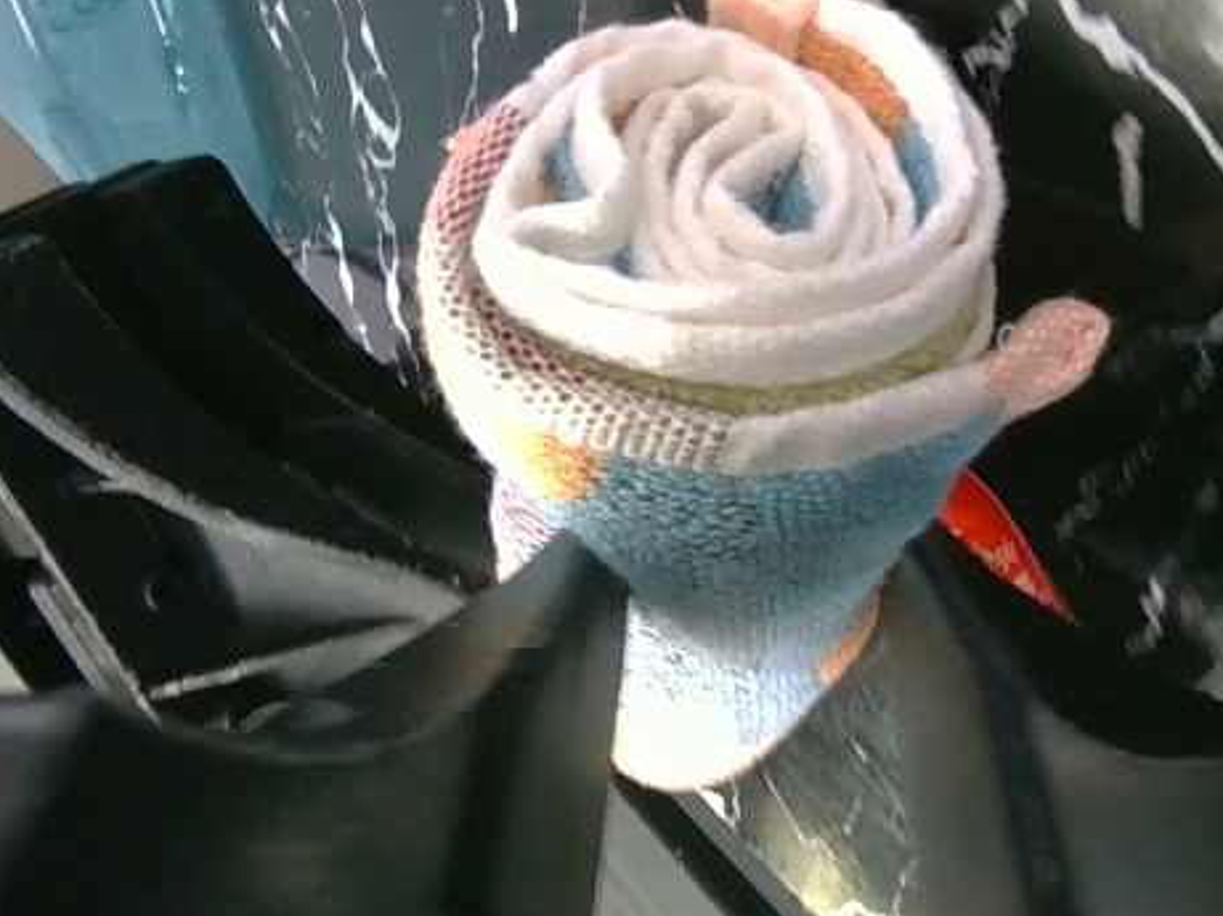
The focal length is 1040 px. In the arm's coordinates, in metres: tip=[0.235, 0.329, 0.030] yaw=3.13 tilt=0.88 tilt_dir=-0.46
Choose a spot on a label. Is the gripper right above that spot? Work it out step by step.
Label: at (977, 516)
Going straight down, the gripper lands at: (856, 461)
Error right in the picture ≈ 0.027 m
Error up in the picture ≈ 0.007 m, ignoring height (the point only appears below the landing spot because of the viewpoint)
Picture right, in the arm's axes = (cos(yaw), sin(yaw)) = (cos(3.13), sin(3.13)) = (-1.000, 0.012)
Picture up, in the arm's axes = (-sin(yaw), cos(yaw)) = (-0.012, -1.000)
Move = error right · picture right + error up · picture up = 0.027 · (-1.000, 0.012) + 0.007 · (-0.012, -1.000) = (-0.027, -0.007) m
Goal = tip + move = (0.235, 0.329) + (-0.027, -0.007) = (0.208, 0.322) m
Distance to move = √((-0.027)² + (-0.007)²) = 0.028 m
Lined up (within 0.02 m)? 0.028 ≥ 0.02, so no
